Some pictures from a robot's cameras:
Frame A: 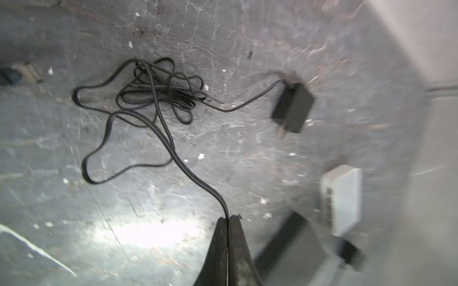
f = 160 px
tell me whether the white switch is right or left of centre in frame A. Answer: right
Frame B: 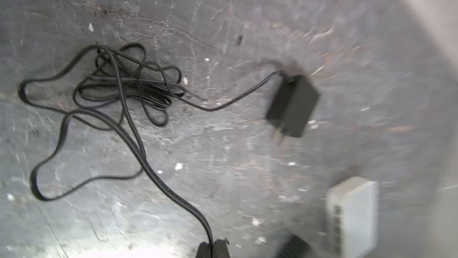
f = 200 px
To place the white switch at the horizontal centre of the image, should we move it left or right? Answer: left
